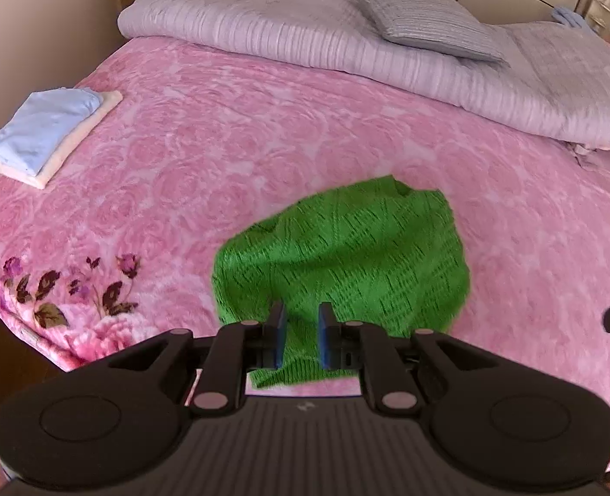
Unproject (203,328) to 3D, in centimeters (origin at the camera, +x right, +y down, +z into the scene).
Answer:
(-14.3, 11.5, 43.9)

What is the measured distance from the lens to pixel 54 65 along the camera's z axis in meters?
1.166

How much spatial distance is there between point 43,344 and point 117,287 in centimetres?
17.2

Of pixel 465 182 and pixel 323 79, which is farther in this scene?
pixel 323 79

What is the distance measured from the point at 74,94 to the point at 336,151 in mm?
646

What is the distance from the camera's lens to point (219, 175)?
59.0 cm

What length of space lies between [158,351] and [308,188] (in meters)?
0.531

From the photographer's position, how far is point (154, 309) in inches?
17.37

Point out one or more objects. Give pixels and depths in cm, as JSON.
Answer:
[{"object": "pink rose-patterned bedspread", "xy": [225, 150], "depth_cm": 62.7}, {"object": "lilac quilt", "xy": [269, 29], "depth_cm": 72.6}, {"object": "green knitted sweater", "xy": [346, 258], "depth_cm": 45.2}, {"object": "grey pillow", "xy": [424, 29], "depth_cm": 67.9}]

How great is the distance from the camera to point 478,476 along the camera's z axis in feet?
0.129

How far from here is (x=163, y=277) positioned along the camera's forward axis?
0.471 meters

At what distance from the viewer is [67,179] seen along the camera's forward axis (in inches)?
21.38

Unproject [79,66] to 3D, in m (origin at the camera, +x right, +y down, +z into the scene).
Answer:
(-1.327, -1.048, 1.347)

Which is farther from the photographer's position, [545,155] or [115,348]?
[545,155]

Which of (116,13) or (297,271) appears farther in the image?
(116,13)

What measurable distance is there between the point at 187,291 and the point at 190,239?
93mm

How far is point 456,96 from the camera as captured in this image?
708 mm

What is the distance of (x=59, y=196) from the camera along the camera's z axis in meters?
0.517
